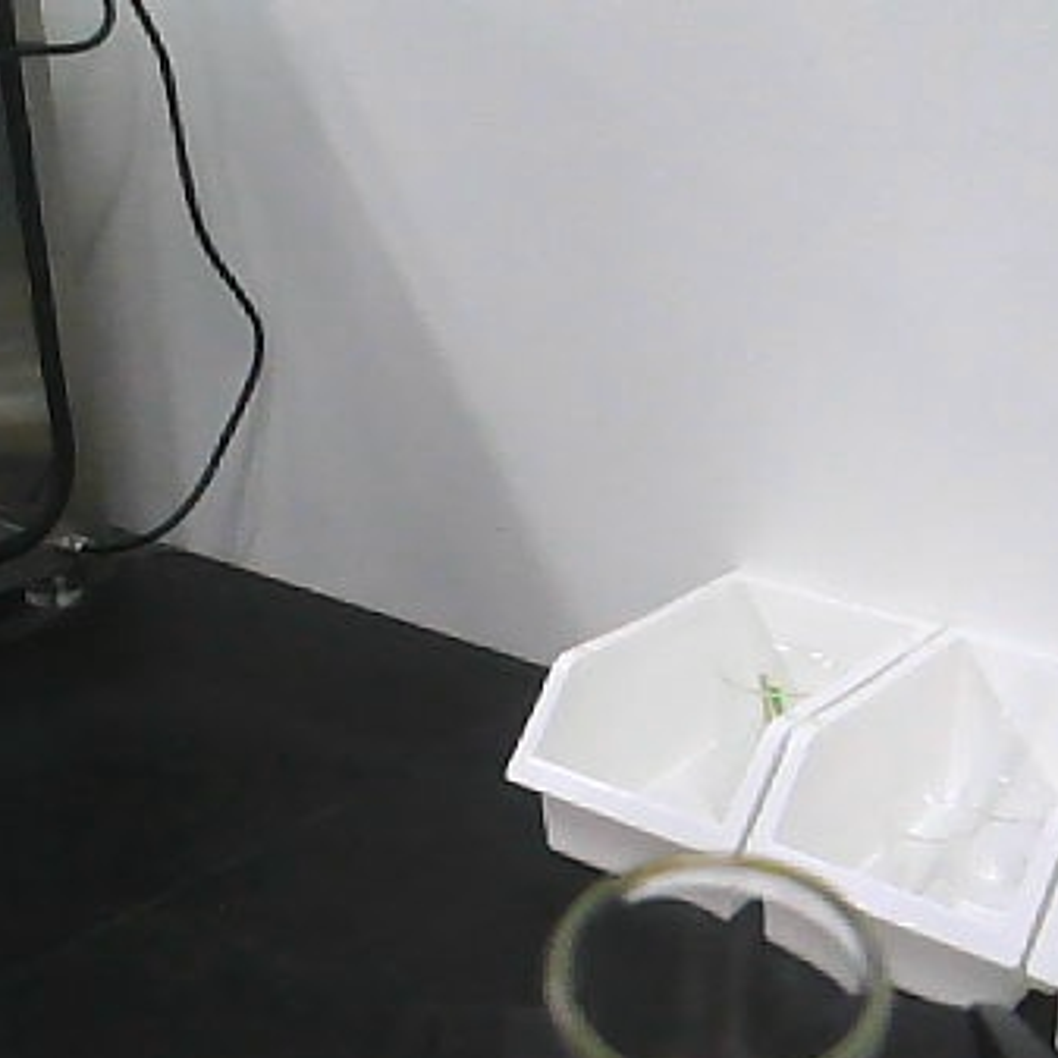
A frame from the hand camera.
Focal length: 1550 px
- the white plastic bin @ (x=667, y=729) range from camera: 38.1 inches
